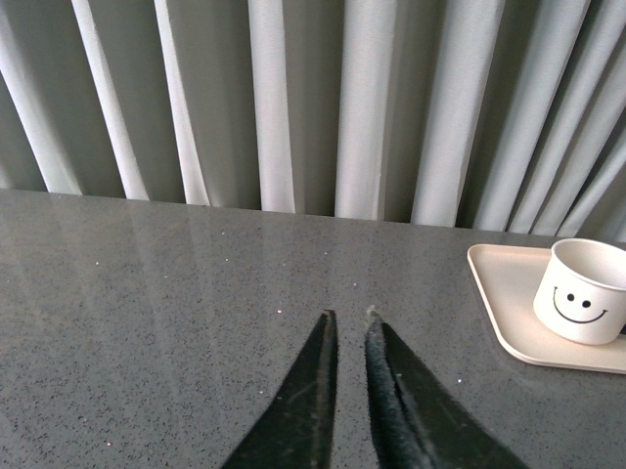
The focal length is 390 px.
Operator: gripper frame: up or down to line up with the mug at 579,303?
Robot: Down
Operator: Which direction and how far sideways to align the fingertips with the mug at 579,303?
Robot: Right: 26.6 cm
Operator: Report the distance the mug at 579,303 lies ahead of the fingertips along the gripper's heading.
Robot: 23.4 cm
